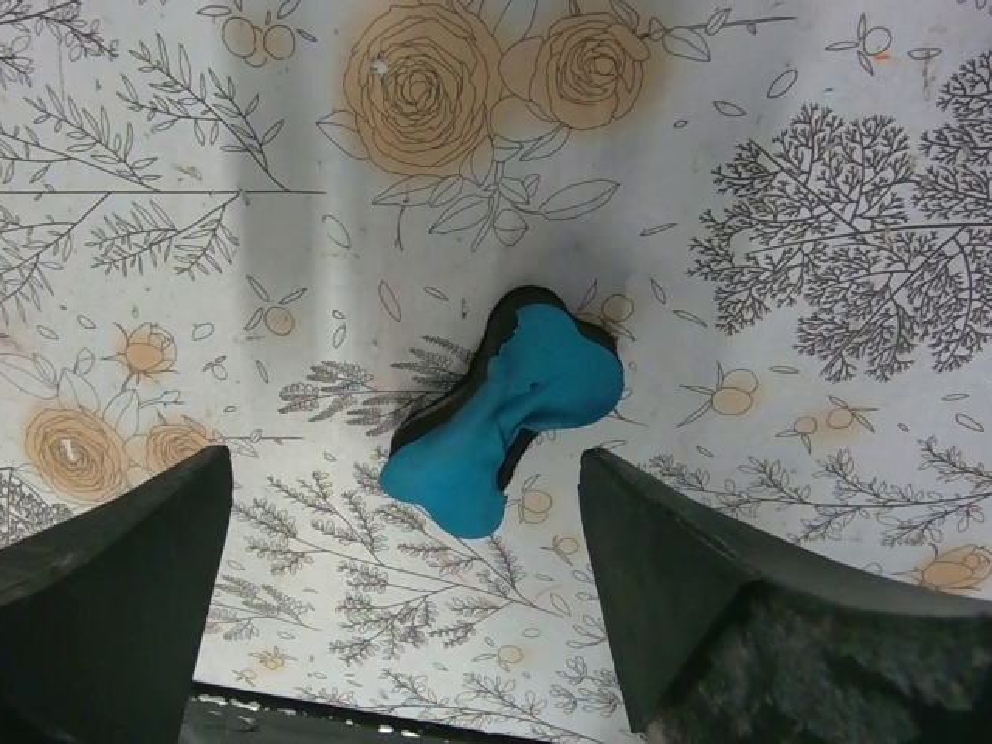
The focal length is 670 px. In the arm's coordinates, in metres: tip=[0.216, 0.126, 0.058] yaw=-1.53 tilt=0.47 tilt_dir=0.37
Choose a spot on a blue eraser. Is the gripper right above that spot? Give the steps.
Blue eraser: pixel (504, 411)
Spot straight below the gripper: (437, 356)
Error right in the picture ≈ 0.021 m
Error up in the picture ≈ -0.005 m
Picture right, in the arm's axes = (cos(yaw), sin(yaw)) = (cos(-1.53), sin(-1.53)) = (0.041, -0.999)
Picture up, in the arm's axes = (-sin(yaw), cos(yaw)) = (0.999, 0.041)
Move = error right × picture right + error up × picture up = 0.021 × (0.041, -0.999) + (-0.005) × (0.999, 0.041) = (-0.004, -0.021) m
Target = tip + move = (0.216, 0.126) + (-0.004, -0.021) = (0.212, 0.105) m
Length of the move = √((-0.004)² + (-0.021)²) = 0.021 m
Lined up (within 0.02 m)? 0.021 ≥ 0.02, so no
